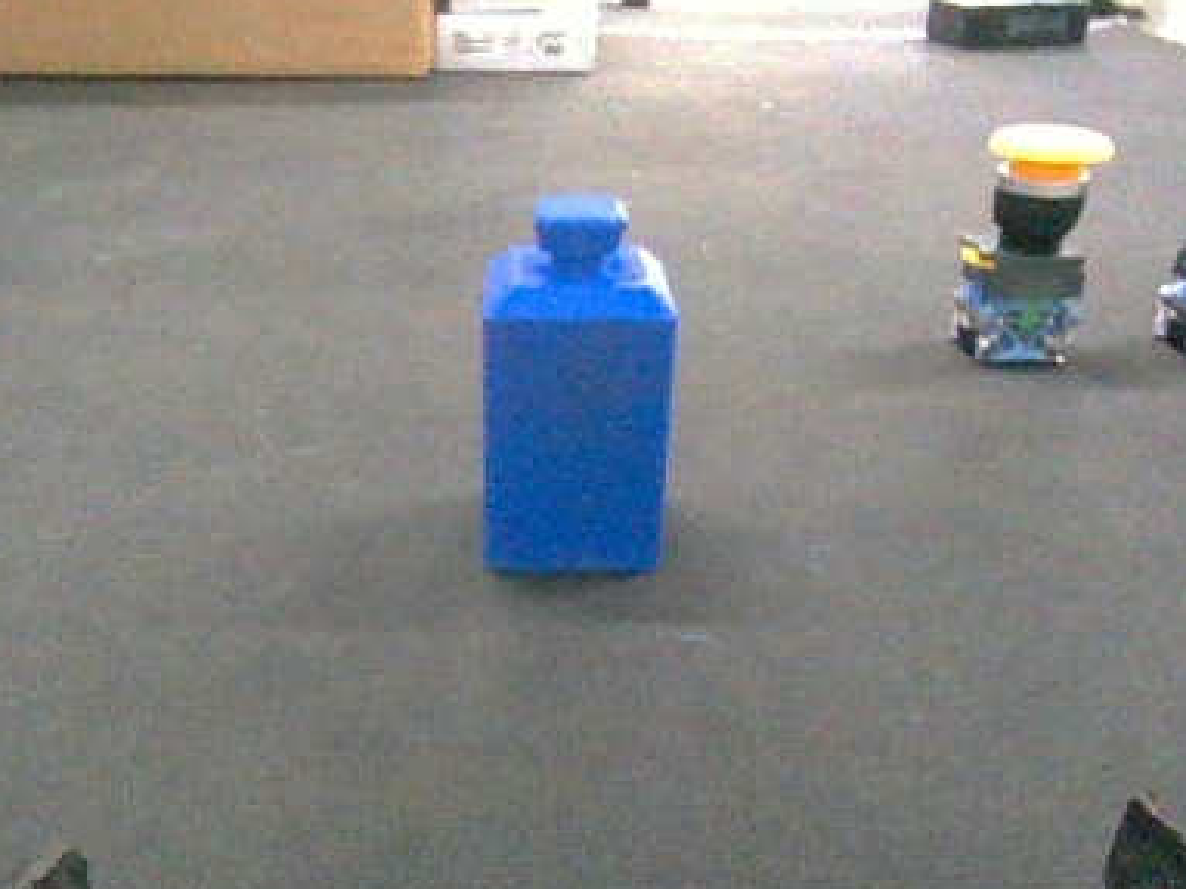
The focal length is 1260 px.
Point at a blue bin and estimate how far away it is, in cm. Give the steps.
Position in the image: (577, 305)
Opposite edges: (580, 196), (580, 571)
Span in the image = 571 − 196 = 375 px
Physical span ≈ 9.3 cm
Distance from the camera = focal length × physical span ÷ span in the image = 1260 × 9.3 ÷ 375 = 31.2 cm
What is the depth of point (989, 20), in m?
1.231
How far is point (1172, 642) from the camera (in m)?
0.298
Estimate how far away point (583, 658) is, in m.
0.295
